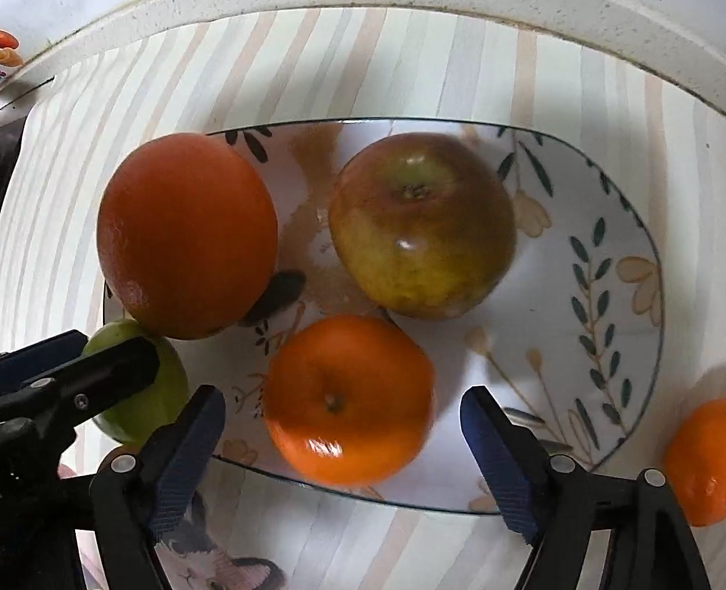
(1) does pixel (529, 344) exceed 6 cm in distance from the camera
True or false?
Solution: True.
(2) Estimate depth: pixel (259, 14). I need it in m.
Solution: The estimated depth of pixel (259, 14) from the camera is 0.197 m.
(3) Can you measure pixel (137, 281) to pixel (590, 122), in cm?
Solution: The estimated distance from pixel (590, 122) to pixel (137, 281) is 22.6 cm.
